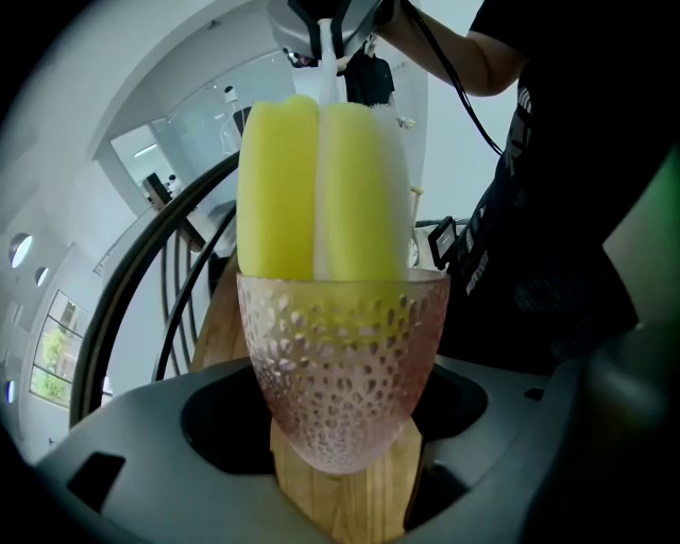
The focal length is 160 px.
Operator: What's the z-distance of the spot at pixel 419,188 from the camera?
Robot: 82.3 cm
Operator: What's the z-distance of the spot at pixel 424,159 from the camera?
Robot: 110.3 cm
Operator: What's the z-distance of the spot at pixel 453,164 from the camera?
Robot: 109.9 cm
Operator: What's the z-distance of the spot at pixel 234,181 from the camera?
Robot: 297.8 cm
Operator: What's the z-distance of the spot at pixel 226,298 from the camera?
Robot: 48.4 cm
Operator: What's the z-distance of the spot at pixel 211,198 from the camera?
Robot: 317.6 cm
